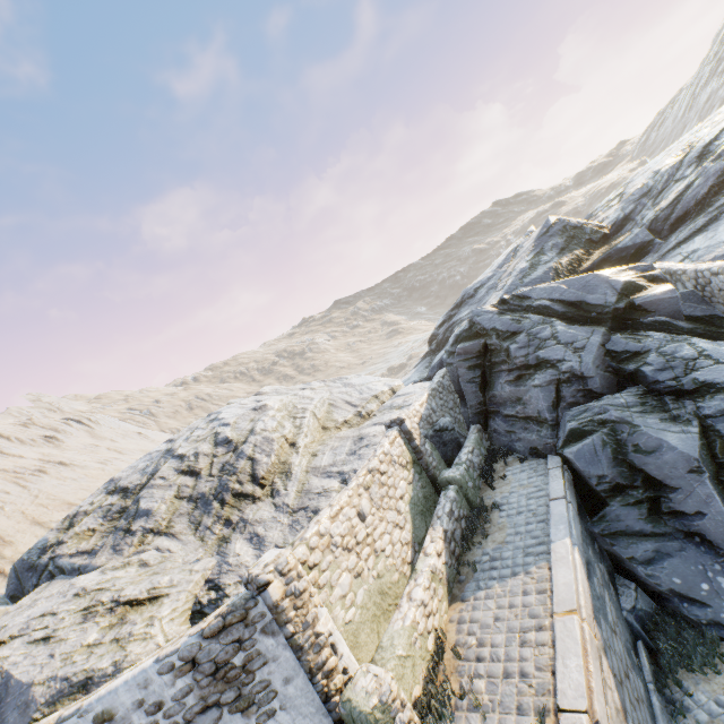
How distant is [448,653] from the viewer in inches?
253

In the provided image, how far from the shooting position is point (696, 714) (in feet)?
21.5

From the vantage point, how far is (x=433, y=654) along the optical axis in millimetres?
6301

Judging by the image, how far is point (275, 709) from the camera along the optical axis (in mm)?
5426

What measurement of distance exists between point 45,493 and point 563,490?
149 feet

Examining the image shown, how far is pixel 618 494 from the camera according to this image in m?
8.73

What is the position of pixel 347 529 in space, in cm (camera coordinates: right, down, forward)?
(-29, 340, 732)

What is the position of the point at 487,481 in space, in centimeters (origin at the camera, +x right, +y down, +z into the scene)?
(383, 365, 1109)

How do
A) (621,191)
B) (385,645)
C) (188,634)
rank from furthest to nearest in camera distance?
(621,191) → (385,645) → (188,634)

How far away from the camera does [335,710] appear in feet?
17.8

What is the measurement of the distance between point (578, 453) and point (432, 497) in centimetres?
398

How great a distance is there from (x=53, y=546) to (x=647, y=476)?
1870 centimetres

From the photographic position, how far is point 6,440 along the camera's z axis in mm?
52500

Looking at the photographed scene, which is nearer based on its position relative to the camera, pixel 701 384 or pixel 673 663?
pixel 673 663

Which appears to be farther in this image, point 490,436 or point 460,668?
point 490,436

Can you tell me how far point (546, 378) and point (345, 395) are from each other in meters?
11.5

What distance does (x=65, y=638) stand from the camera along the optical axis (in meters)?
8.02

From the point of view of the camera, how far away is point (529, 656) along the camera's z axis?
5.62 meters

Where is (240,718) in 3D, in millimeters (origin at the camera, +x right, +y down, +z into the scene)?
(-1810, 5311, 5387)

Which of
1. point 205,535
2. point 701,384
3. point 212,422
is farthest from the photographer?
point 212,422

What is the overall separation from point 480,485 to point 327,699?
23.6ft

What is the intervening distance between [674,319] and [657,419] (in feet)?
10.8
